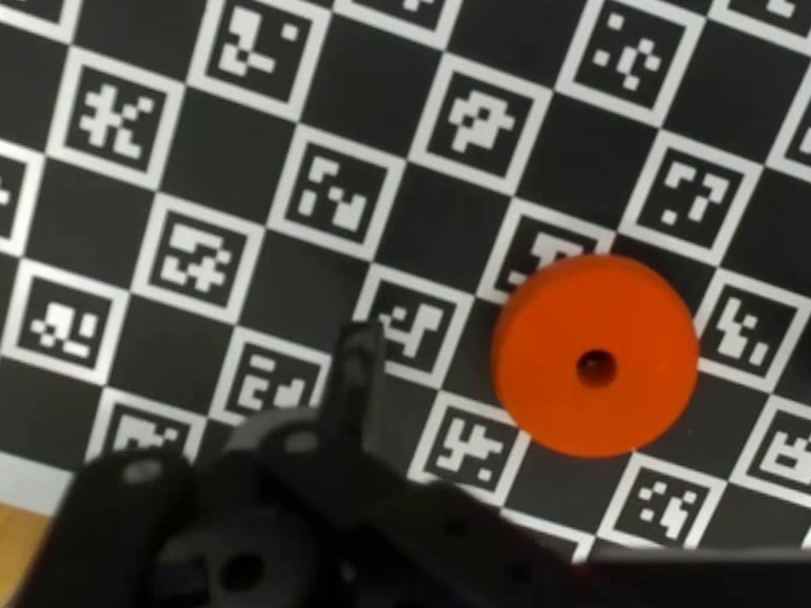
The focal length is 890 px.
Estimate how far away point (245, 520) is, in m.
0.110
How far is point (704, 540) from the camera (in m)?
0.178
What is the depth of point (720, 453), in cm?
17.3
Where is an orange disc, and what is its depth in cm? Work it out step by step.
Pixel: (594, 420)
Edges: (490, 356), (700, 356)
Size in the image = 700 - 490 = 210 px
Physical size ≈ 3.7 cm
Depth = focal length · physical size / size in the image = 890 · 3.7 / 210 = 15.7 cm
